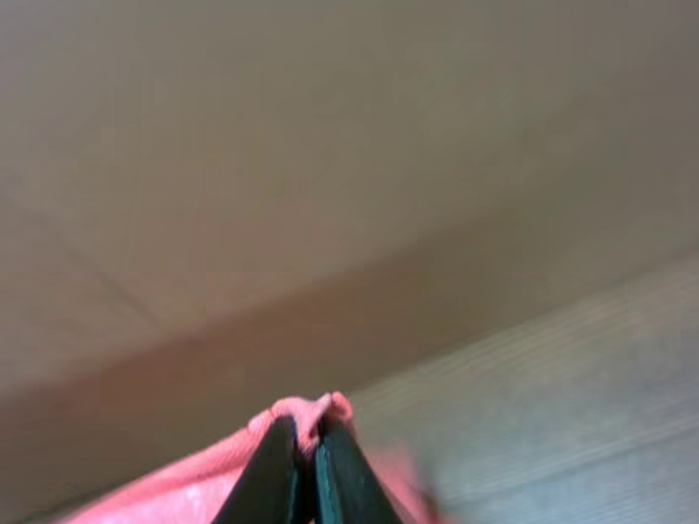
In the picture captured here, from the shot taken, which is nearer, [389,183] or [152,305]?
[389,183]

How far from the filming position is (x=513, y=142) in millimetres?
457

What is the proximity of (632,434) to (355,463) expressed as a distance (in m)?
0.557

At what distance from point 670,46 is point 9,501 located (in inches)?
35.74

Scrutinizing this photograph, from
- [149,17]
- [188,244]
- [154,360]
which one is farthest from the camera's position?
[154,360]

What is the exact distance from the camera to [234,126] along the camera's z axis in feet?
1.268

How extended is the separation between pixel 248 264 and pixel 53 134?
0.196m

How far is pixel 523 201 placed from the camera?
0.509 meters

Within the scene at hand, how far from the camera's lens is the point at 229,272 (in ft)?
1.607

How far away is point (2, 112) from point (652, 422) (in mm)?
616

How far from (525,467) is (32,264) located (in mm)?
506

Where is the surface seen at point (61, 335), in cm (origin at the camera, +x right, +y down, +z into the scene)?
(-27.9, 7.1, 49.8)

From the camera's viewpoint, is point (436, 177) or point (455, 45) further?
point (436, 177)

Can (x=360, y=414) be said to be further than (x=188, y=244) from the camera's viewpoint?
Yes

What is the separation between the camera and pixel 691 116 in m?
0.481

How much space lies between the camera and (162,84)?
13.85 inches

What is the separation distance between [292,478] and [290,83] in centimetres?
34.1

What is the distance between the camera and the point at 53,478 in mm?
680

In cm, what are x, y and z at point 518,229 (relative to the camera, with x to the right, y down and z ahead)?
(16.3, -3.2, 53.5)

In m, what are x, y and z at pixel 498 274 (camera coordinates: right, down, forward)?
(0.155, 0.013, 0.577)

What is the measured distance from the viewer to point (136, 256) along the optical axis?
0.452 meters

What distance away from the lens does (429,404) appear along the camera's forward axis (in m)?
0.641

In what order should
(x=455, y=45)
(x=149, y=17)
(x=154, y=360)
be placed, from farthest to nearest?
(x=154, y=360)
(x=455, y=45)
(x=149, y=17)
